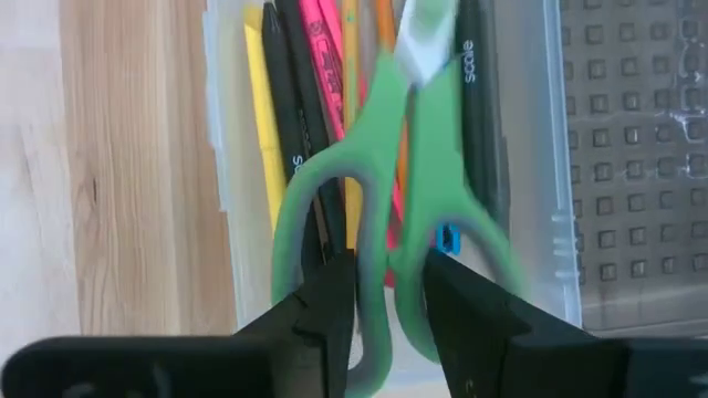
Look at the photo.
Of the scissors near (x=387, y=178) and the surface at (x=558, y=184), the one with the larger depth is the surface at (x=558, y=184).
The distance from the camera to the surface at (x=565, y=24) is 6.9 inches.
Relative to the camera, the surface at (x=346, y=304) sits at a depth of 3.2 inches.
